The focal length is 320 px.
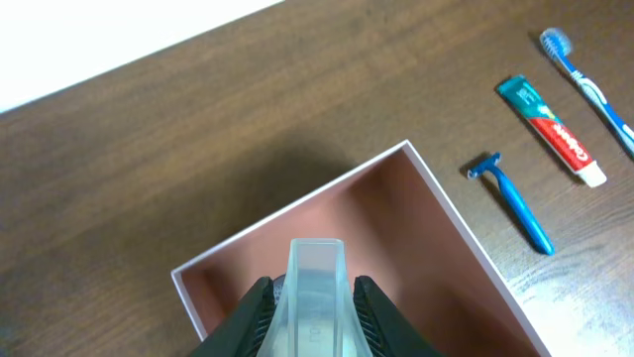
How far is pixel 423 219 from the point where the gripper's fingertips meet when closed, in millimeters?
208

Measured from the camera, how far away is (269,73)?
0.35m

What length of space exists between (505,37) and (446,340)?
36.4 cm

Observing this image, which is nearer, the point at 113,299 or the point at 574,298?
the point at 113,299

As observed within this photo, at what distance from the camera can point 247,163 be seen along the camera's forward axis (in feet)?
1.07

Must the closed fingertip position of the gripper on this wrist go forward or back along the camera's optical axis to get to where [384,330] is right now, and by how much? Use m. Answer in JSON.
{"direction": "back", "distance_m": 0.033}

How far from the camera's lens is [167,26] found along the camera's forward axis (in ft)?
1.09

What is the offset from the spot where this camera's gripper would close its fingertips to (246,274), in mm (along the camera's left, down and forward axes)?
(65, 53, 200)

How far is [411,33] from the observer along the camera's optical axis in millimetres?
389

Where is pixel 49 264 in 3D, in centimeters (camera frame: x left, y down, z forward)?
(24.0, 7.6, 28.4)

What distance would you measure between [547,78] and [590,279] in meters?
0.23

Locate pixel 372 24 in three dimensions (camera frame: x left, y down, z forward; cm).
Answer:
(-6.7, -18.7, 38.7)

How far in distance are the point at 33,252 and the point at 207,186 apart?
16.1 centimetres

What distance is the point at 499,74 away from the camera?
0.38 m

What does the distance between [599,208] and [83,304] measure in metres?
0.53

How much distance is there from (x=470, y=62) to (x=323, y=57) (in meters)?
0.18

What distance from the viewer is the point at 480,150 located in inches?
13.96

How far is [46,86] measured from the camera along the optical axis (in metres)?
0.32

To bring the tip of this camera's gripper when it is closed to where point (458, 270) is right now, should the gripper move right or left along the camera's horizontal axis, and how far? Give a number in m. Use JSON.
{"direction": "right", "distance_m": 0.119}

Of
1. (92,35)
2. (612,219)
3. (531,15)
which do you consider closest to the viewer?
(92,35)

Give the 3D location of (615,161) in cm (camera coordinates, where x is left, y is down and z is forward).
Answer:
(-34.4, -2.1, 36.7)

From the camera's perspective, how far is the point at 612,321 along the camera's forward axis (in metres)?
0.32

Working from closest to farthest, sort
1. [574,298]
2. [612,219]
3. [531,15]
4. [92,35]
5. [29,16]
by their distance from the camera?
1. [29,16]
2. [92,35]
3. [574,298]
4. [612,219]
5. [531,15]

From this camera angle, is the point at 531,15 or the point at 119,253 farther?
the point at 531,15

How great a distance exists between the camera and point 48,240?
28.9cm

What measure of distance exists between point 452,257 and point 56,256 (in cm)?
34.8

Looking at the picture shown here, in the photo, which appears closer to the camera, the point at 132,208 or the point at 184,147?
the point at 132,208
